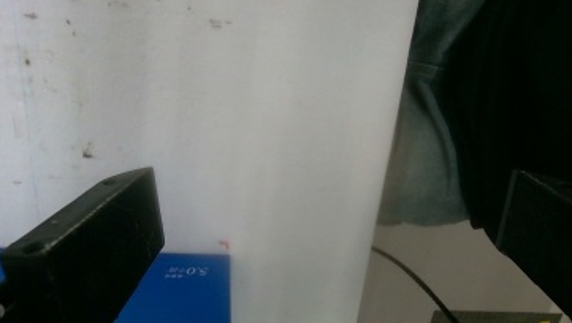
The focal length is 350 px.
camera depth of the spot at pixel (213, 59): 27 centimetres.
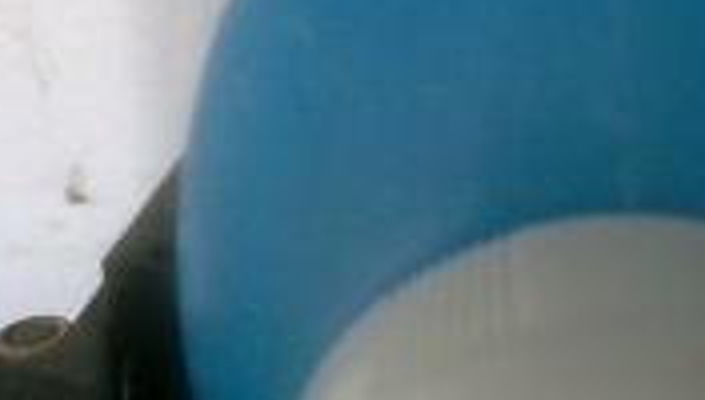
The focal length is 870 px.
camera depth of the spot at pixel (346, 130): 8 centimetres.
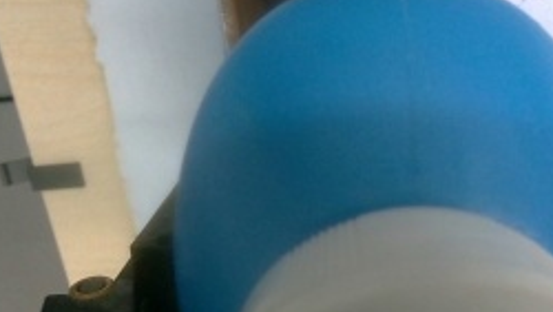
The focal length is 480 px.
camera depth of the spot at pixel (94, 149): 40 centimetres.
